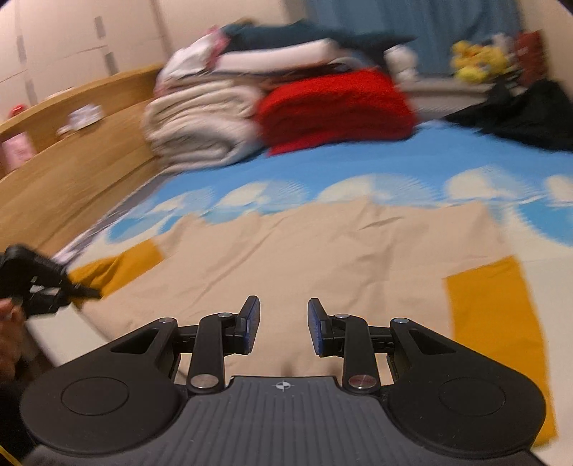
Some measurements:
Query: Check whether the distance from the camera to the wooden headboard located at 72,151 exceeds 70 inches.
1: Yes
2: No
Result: 2
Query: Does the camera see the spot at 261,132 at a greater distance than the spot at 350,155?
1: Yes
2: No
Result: 1
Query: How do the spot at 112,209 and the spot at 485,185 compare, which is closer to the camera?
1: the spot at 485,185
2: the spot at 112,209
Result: 1
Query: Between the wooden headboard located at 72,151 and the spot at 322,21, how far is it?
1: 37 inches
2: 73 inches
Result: 2
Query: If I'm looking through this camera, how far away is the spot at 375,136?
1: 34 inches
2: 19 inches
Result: 1
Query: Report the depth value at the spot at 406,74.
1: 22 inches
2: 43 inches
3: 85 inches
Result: 2
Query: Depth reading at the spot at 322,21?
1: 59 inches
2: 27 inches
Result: 1
